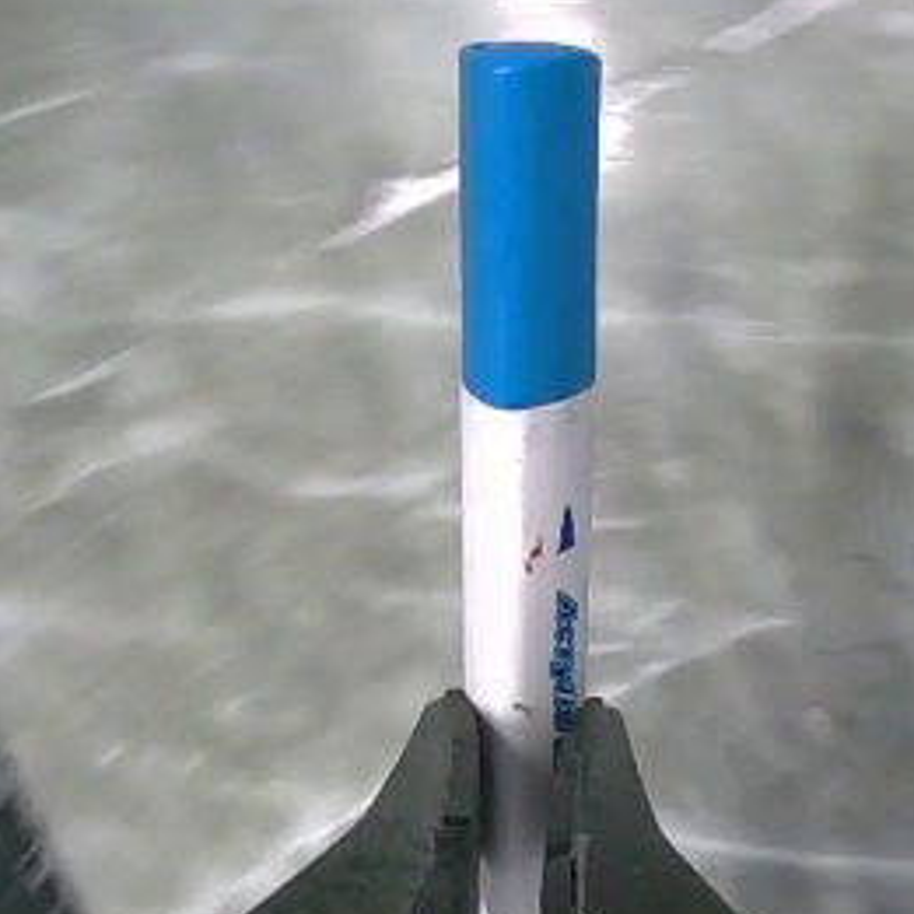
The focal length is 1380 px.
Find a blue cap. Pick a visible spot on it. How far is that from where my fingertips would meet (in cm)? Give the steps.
Where the fingertips would meet: at (526, 733), depth ≈ 14.9 cm
Blue cap: at (530, 99), depth ≈ 11.3 cm
Forward = object depth − fingertip depth = 11.3 − 14.9 = -3.6 cm
Right of the fingertips ≈ 0.2 cm
Down from the fingertips ≈ -5.6 cm
Distance = √(forward² + right² + down²) = √((-3.6)² + 0.2² + (-5.6)²) = 6.7 cm
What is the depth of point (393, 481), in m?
0.213
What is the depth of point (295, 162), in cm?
20.3
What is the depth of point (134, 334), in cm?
22.0
